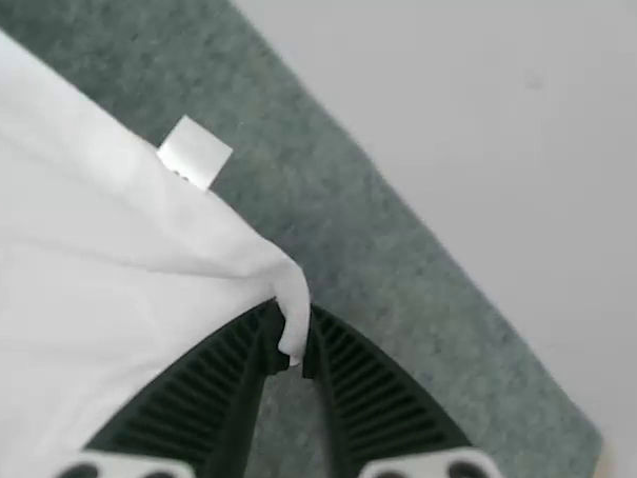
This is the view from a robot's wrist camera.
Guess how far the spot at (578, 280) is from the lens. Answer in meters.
Approximately 0.324 m.
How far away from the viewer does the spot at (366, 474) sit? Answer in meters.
Approximately 0.075 m.
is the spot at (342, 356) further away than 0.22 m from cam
No.
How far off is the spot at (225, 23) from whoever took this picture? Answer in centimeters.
Approximately 28.5 cm.
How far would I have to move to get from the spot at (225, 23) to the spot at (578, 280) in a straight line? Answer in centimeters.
Approximately 28.4 cm.
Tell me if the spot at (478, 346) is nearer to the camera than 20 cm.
No.
